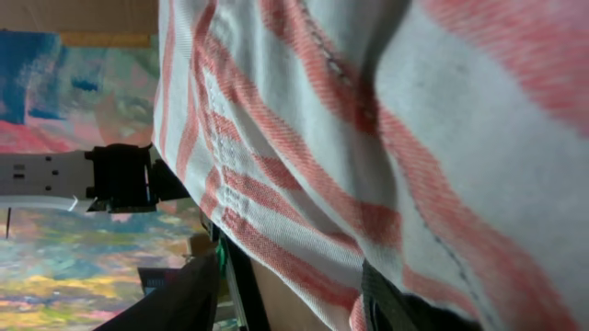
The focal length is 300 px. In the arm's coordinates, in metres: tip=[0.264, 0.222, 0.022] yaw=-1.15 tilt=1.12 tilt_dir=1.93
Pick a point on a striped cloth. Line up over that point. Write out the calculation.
Striped cloth: pixel (371, 134)
Where the gripper would land: (333, 259)
Gap right in the image: about 0.015 m
Gap up in the image: about 0.047 m
Image right, in the arm's axes = (cos(yaw), sin(yaw)) = (cos(-1.15), sin(-1.15)) = (0.408, -0.913)
Image up, in the arm's axes = (-sin(yaw), cos(yaw)) = (0.913, 0.408)
Move = gap right * image right + gap up * image up = 0.015 * (0.408, -0.913) + 0.047 * (0.913, 0.408) = (0.049, 0.005) m
Goal = tip + move = (0.264, 0.222) + (0.049, 0.005) = (0.313, 0.227) m
Length of the move = sqrt(0.049^2 + 0.005^2) = 0.049 m
Lined up already (within 0.02 m)? 0.049 >= 0.02, so no
